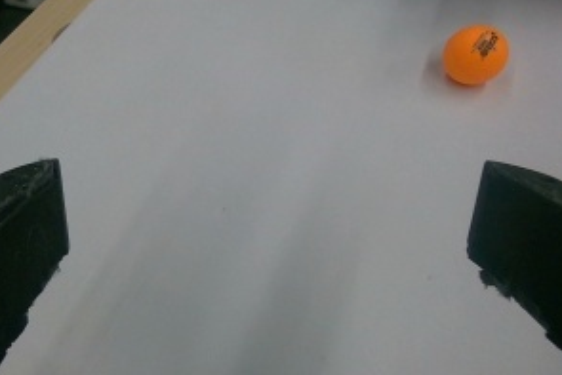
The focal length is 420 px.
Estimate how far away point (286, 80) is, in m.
0.332
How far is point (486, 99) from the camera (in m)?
0.287
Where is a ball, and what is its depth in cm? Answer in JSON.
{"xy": [477, 54], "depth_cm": 26.8}
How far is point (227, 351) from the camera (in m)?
0.224
